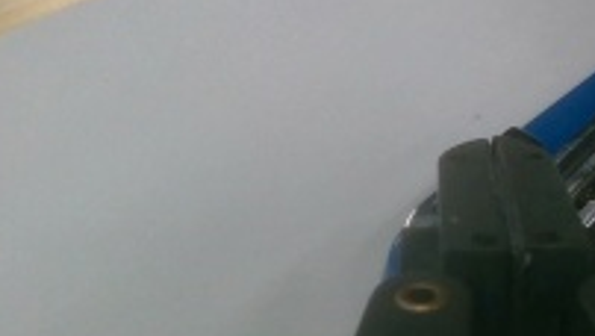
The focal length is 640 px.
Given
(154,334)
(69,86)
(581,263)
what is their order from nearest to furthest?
(581,263) < (154,334) < (69,86)

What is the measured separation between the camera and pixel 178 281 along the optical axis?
15.4 cm

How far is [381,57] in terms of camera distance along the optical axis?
197 millimetres

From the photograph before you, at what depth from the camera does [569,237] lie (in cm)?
7.5

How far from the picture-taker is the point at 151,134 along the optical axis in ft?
0.625

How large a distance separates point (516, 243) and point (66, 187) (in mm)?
136

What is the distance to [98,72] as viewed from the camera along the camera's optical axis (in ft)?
0.705

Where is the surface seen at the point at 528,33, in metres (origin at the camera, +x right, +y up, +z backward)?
(0.073, 0.043, -0.193)

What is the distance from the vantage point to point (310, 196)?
0.164 meters

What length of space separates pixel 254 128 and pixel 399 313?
0.395ft

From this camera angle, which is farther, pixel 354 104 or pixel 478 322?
pixel 354 104

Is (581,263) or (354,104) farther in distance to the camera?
(354,104)

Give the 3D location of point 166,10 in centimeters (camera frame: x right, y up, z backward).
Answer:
(-4.4, 5.4, -23.3)

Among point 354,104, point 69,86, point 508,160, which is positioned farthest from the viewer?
point 69,86

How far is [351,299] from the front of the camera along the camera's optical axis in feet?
0.463

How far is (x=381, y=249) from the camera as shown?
14.9 cm

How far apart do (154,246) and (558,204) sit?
106 millimetres

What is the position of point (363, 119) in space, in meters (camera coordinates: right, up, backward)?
(0.019, 0.014, -0.179)

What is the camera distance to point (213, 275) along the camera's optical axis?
0.503 feet

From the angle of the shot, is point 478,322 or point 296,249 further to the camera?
point 296,249
